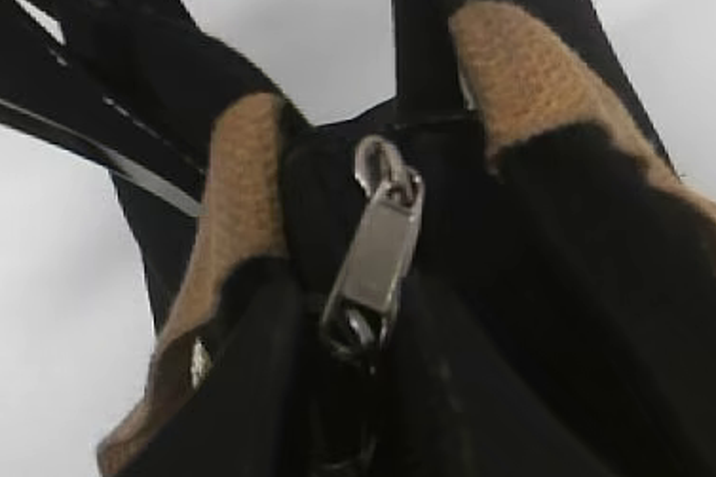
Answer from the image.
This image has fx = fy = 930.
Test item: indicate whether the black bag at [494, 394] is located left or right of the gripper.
Going by the photo, right.
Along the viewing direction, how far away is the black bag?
Looks like 90 mm.
